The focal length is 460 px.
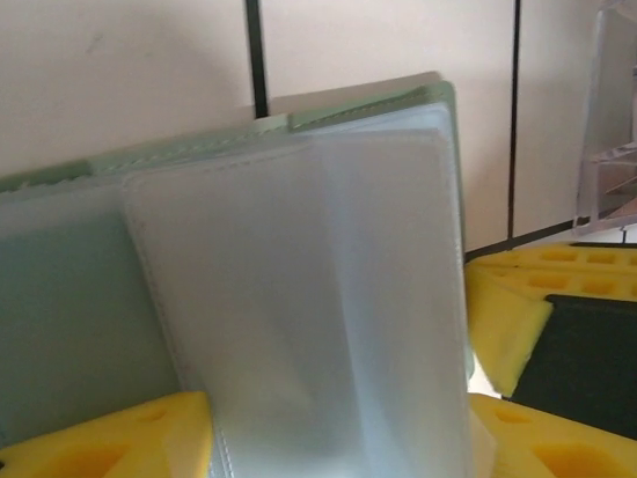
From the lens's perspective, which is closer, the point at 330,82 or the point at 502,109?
the point at 330,82

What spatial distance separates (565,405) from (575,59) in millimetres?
133

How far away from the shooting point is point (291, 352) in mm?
105

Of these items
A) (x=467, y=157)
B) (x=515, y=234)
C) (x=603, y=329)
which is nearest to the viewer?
(x=603, y=329)

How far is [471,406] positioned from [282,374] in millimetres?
43

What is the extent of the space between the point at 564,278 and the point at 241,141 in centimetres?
9.7

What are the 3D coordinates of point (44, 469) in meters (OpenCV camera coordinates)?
(-0.039, 0.033, 0.065)

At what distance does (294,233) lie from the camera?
4.14 inches

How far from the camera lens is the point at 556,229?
0.189 metres

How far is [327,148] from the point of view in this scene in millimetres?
110

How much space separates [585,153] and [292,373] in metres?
0.161

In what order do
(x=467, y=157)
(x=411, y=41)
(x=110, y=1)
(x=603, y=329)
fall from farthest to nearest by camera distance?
(x=467, y=157) > (x=411, y=41) > (x=603, y=329) > (x=110, y=1)

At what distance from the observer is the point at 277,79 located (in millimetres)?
107

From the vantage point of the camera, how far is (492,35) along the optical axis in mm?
148

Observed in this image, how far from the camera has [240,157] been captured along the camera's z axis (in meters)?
0.097

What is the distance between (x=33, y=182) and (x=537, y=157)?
164mm

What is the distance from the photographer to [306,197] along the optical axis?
0.107 meters

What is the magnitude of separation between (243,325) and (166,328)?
1.6 centimetres

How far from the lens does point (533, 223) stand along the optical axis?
17.9 centimetres

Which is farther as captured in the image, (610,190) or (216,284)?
(610,190)

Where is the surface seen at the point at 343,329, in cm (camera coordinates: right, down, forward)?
(0.6, 2.3, 11.5)

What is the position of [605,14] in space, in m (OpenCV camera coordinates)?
(0.115, -0.090, 0.182)
